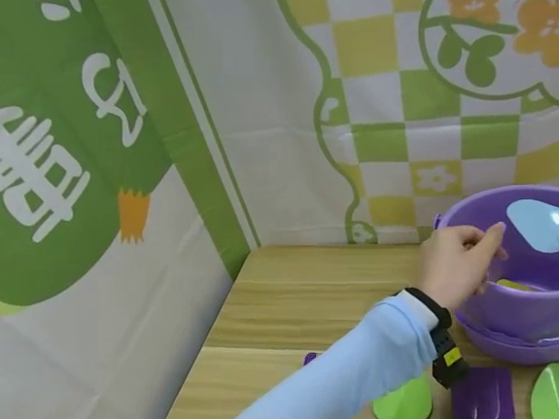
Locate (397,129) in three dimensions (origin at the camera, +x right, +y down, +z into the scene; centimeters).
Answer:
(16.0, -12.0, 63.1)

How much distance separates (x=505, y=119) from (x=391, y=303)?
34.6 centimetres

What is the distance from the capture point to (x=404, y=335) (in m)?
0.36

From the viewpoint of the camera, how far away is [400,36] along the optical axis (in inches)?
22.05

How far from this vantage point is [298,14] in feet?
1.83

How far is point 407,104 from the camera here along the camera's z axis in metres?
0.60

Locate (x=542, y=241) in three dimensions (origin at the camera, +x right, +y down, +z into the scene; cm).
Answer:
(25.1, 3.3, 42.1)

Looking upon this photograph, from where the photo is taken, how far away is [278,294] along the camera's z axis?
747mm

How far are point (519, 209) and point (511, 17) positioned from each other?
9.14 inches

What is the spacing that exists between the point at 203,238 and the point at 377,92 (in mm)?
367

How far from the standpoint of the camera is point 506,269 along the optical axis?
66.7 centimetres

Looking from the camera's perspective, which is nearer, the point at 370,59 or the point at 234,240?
the point at 370,59

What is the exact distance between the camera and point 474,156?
62.2 centimetres

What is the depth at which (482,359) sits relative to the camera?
553 mm

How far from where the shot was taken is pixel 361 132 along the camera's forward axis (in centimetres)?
65.0

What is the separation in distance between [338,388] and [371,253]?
17.27 inches

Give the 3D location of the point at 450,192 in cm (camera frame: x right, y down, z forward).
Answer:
(25.0, -2.9, 67.1)

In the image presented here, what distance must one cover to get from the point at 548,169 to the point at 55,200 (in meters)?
0.61

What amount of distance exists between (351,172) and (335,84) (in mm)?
150
